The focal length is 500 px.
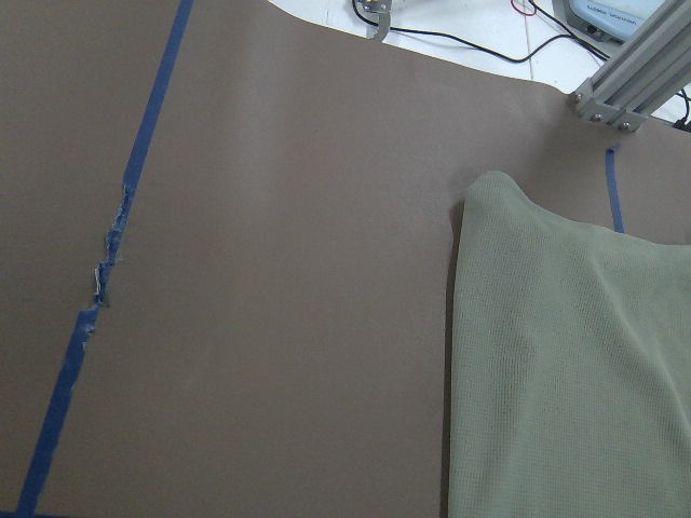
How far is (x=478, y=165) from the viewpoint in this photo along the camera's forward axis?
42.9 centimetres

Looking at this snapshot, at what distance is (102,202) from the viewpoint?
326mm

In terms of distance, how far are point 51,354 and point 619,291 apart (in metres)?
0.41

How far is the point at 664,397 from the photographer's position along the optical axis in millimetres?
374

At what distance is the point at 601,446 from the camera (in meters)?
0.35

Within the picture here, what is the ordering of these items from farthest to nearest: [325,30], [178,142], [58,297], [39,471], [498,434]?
[325,30], [178,142], [498,434], [58,297], [39,471]

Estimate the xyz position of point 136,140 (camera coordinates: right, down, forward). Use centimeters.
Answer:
(-14.6, -8.4, 35.0)

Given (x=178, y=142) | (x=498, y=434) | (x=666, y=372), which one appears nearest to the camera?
(x=498, y=434)

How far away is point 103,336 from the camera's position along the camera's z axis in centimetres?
29.4

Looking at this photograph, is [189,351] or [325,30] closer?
[189,351]

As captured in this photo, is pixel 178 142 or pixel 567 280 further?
pixel 567 280

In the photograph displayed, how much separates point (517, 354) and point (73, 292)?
29.6cm

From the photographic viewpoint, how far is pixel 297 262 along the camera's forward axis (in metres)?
0.35

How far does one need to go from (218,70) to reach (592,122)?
0.35 m

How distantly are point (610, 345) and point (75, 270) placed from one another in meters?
0.38

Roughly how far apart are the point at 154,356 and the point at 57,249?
3.55 inches

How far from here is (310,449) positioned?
299 millimetres

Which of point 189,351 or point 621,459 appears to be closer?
point 189,351

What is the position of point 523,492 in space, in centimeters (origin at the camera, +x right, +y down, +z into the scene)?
(11.3, 14.7, 31.9)

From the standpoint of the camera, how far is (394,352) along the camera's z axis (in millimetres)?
339

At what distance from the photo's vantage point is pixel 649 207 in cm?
46.4

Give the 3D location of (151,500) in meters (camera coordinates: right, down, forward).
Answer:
(-0.104, 0.127, 0.268)
